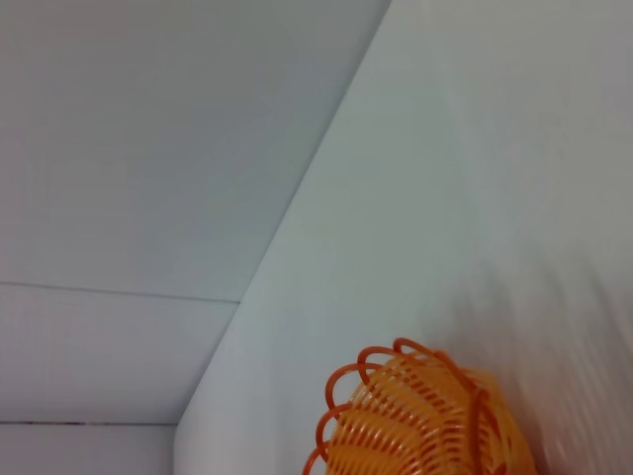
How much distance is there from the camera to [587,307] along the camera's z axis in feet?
0.69

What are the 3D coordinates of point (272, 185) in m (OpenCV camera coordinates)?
(-0.043, -0.045, 0.505)

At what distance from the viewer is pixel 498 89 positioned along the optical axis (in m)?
0.27

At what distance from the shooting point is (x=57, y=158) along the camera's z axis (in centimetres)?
45.8

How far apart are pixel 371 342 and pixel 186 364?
0.46 meters

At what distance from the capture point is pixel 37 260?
1.832ft

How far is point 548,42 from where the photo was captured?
9.63 inches

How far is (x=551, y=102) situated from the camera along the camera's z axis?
23.9 cm

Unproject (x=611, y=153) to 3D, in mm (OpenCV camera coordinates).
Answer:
(99, -29, 208)

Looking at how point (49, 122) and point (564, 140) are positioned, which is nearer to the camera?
point (564, 140)

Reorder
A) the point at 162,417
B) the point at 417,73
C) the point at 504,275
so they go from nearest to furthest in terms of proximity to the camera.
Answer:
1. the point at 504,275
2. the point at 417,73
3. the point at 162,417

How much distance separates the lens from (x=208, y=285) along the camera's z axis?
61.5cm

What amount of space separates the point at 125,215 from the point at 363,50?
24.9cm

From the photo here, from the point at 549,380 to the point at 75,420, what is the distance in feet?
2.70

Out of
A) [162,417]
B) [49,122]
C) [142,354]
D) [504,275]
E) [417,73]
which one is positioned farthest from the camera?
[162,417]

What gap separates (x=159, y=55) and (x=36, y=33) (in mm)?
74

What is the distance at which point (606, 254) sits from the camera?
0.20m

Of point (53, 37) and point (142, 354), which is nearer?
point (53, 37)

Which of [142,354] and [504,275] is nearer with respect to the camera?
[504,275]

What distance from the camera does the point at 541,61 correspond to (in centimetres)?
24.7

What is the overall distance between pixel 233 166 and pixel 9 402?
1.821ft

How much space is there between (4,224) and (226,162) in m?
0.20

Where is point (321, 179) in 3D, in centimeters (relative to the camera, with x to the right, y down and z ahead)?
(-0.1, -4.6, 46.5)
